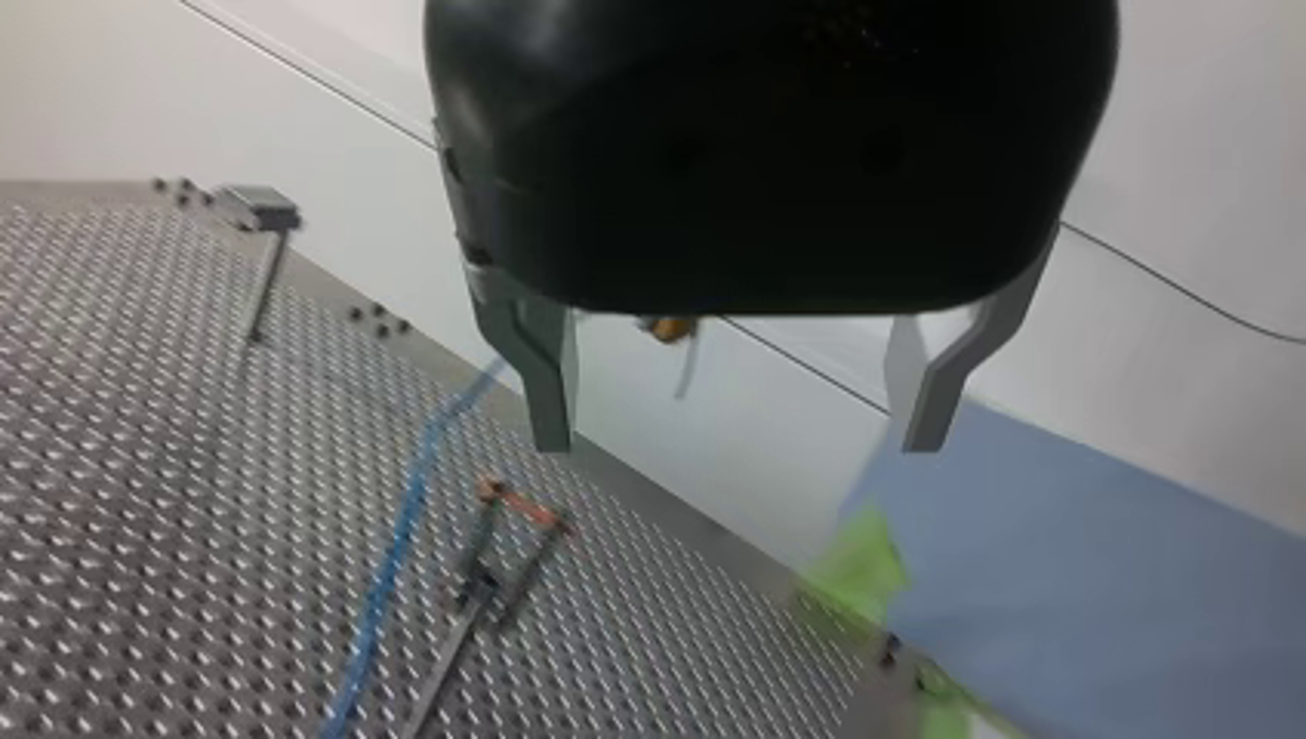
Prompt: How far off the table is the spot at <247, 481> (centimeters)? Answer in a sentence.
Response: Its height is 0.0 cm.

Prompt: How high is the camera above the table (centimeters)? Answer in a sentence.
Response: It's 35.2 cm up.

